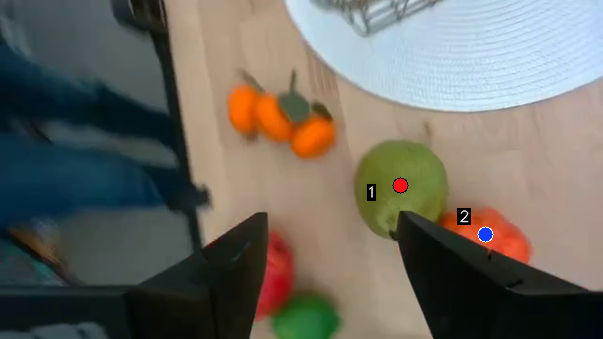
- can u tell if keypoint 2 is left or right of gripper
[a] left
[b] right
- [b]
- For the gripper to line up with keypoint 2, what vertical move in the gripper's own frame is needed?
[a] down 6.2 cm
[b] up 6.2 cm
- [a]
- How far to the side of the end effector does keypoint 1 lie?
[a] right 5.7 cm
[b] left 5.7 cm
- [a]
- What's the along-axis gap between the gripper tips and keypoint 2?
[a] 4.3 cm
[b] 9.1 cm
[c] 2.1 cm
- [b]
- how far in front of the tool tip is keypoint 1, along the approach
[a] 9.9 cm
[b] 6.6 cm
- [a]
